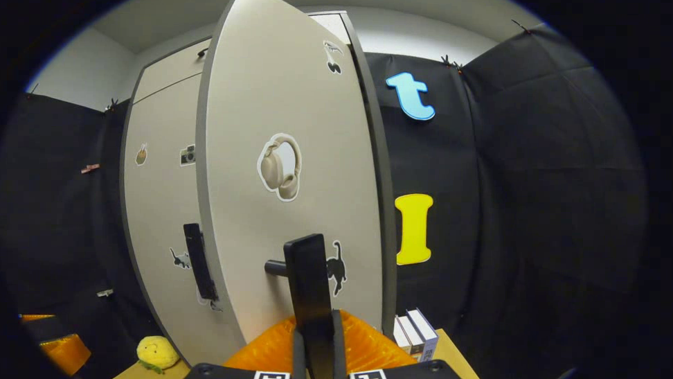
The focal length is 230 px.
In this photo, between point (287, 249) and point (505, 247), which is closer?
point (287, 249)

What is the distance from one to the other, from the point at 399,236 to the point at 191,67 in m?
0.822

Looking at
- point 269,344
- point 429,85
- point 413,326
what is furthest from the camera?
point 429,85

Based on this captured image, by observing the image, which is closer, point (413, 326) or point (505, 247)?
point (413, 326)

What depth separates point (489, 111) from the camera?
681mm

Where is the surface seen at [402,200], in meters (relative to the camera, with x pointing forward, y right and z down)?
(0.753, 0.233, 0.040)

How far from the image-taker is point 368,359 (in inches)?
2.84

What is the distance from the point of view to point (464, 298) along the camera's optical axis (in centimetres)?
75.2

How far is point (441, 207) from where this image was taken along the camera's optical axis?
0.762 metres

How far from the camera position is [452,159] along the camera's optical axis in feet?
2.543

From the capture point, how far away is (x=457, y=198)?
2.520 ft

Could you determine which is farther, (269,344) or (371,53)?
(371,53)

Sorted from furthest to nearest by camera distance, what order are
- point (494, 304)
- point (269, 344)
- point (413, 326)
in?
point (494, 304), point (413, 326), point (269, 344)

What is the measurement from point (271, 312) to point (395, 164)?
71.1 centimetres

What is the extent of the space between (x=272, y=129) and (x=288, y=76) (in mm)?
69

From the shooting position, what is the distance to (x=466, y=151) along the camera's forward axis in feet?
2.557

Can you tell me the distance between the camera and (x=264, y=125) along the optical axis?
14.8 centimetres

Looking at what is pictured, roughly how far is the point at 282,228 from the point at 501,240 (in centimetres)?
84.9

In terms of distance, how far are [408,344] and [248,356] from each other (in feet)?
1.436

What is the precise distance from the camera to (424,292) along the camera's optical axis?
74.0 cm

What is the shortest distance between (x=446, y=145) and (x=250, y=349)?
89.2cm

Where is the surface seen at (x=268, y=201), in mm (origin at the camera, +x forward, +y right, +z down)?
(143, -46, 9)

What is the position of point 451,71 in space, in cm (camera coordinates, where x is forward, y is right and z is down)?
(80.1, 54.4, -64.1)
